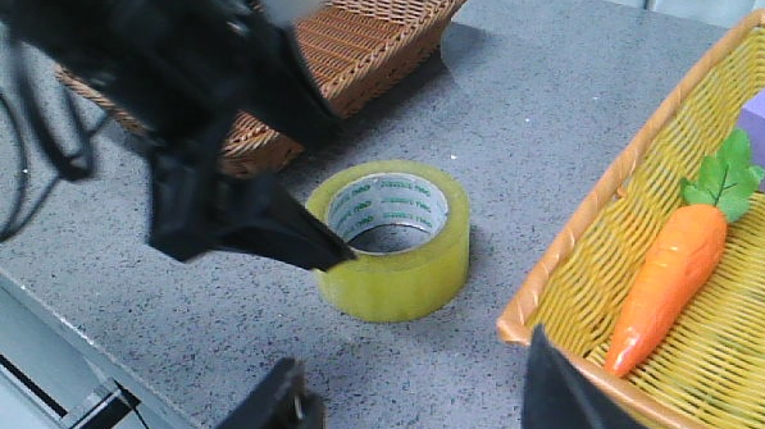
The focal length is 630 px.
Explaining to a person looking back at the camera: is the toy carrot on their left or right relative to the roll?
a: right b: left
b
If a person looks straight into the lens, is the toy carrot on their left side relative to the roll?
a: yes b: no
a
